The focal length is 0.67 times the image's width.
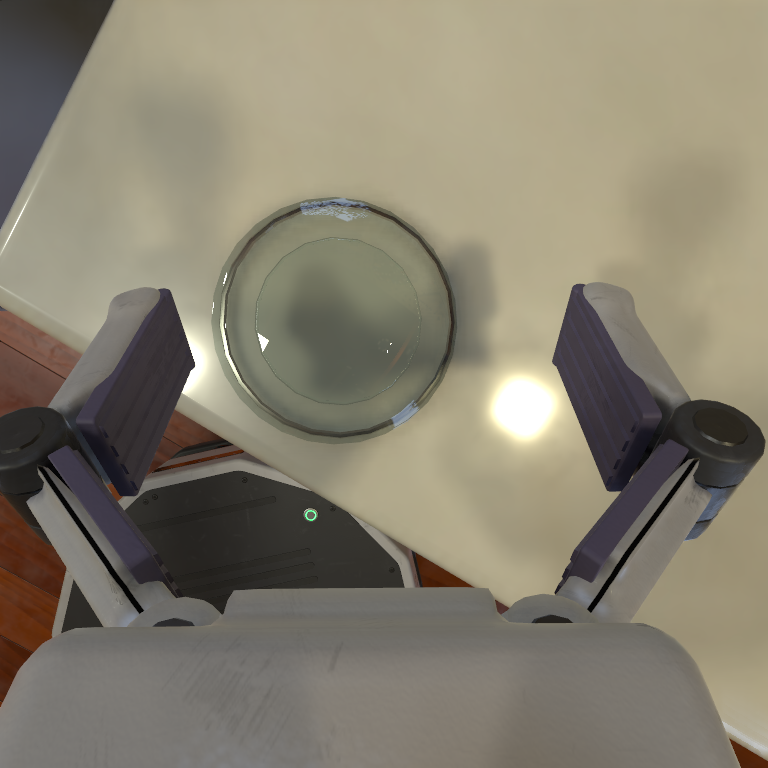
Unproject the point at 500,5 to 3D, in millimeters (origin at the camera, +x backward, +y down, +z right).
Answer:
(-180, -130, 40)

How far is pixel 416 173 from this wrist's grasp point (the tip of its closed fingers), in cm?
8.2

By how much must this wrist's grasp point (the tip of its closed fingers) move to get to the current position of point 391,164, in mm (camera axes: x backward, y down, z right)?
(-53, -63, 6)

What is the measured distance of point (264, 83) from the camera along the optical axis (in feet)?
0.605

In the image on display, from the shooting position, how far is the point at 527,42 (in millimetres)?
182

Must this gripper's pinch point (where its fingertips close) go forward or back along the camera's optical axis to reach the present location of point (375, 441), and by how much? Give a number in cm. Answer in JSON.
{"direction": "forward", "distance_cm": 6.9}

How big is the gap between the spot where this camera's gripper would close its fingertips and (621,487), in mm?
69

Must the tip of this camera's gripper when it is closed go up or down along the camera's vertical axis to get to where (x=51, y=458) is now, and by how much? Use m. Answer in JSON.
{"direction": "down", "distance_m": 0.028}

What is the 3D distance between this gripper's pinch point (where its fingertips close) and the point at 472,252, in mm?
75

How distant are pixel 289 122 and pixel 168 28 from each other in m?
0.051

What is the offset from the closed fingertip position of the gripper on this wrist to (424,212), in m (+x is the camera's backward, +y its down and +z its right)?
(-0.056, -0.047, 0.018)

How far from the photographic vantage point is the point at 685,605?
0.216m

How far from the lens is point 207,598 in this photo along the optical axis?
0.776 metres

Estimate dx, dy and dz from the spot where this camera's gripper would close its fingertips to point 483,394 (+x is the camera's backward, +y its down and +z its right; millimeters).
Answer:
(-66, 19, 41)

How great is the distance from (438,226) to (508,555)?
0.432 feet

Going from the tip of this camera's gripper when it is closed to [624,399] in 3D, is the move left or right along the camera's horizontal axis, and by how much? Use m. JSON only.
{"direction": "right", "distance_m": 0.049}

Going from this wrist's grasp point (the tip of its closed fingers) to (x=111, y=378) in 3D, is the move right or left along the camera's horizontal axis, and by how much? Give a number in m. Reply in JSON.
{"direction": "left", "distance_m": 0.051}

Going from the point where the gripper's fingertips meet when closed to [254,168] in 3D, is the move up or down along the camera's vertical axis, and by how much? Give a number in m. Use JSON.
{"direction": "up", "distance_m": 0.062}

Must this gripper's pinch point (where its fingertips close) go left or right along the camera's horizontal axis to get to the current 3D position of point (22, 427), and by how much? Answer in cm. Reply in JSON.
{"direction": "left", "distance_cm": 6.1}

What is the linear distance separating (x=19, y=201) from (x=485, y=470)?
0.200 m
